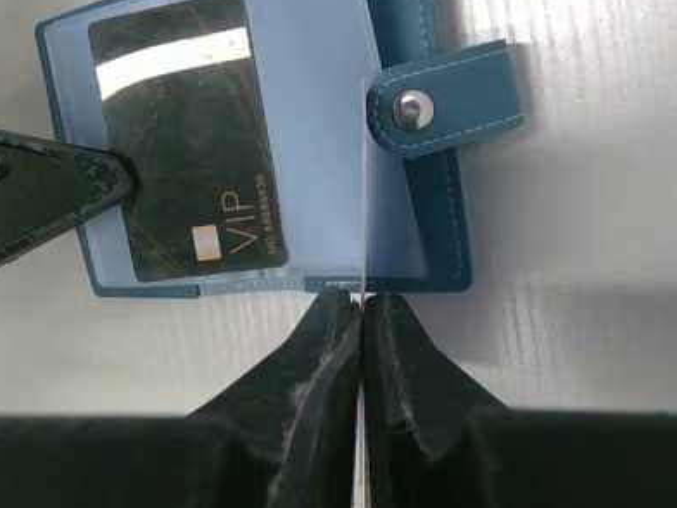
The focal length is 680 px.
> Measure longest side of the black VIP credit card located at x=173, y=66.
3.2 inches
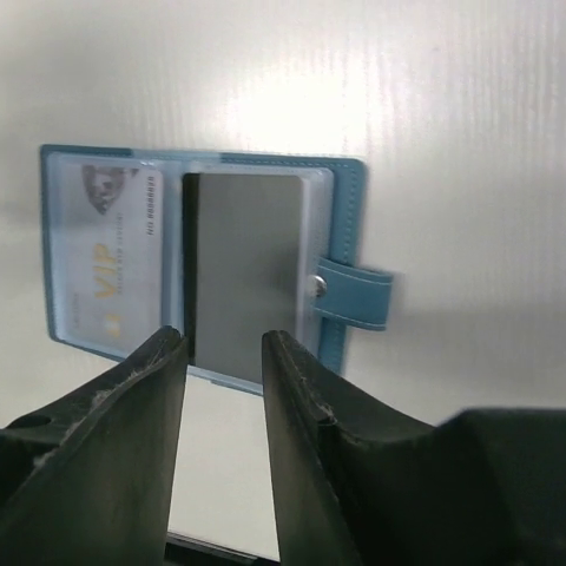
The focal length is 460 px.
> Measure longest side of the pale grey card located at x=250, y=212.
3.3 inches
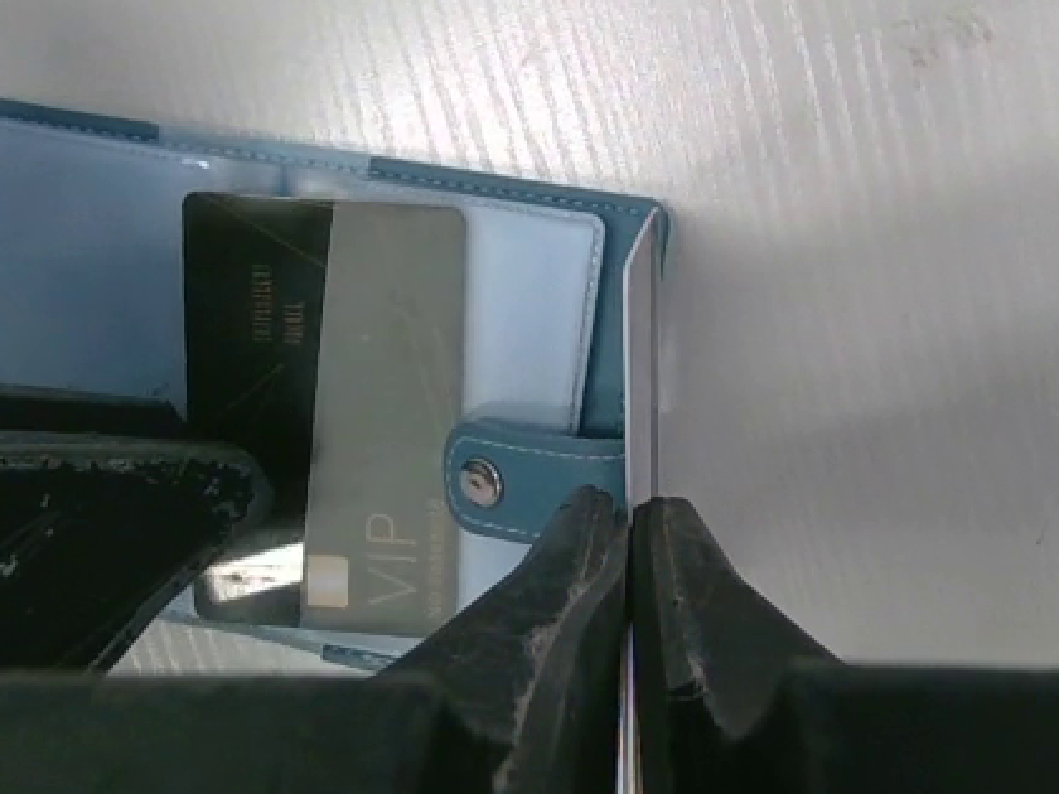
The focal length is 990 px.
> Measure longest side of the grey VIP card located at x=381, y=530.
3.3 inches
